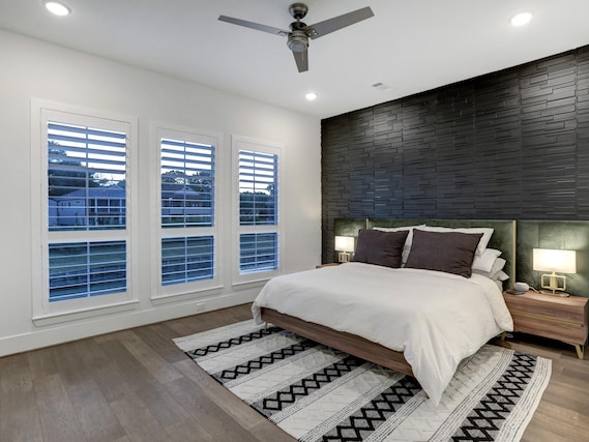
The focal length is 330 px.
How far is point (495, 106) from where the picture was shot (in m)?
3.73

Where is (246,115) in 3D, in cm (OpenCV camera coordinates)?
(-66, -148, 472)

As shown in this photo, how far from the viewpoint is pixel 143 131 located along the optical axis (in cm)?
382

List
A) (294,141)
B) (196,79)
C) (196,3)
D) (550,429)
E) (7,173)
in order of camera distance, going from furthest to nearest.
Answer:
1. (294,141)
2. (196,79)
3. (7,173)
4. (196,3)
5. (550,429)

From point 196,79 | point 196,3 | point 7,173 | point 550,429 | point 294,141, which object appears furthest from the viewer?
point 294,141

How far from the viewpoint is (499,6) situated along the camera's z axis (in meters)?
2.53

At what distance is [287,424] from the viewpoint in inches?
79.9

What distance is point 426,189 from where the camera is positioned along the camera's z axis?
172 inches

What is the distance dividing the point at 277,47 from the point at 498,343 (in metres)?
3.62

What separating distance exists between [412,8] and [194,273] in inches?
142

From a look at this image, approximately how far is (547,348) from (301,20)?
3709 mm

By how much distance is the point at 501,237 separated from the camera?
3.58m

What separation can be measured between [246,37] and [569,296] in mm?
3912

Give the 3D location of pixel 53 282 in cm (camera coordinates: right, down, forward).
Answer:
(-231, 59, 329)

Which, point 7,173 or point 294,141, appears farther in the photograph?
point 294,141

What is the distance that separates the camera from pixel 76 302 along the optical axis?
3420 mm

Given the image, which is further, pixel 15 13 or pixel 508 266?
pixel 508 266

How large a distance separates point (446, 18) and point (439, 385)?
281cm

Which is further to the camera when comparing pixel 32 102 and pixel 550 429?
pixel 32 102

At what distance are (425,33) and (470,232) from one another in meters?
2.08

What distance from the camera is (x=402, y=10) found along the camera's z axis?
2.62m

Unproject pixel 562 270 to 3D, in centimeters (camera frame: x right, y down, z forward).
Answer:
(249, 46, 301)

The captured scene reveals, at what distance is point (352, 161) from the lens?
17.4ft
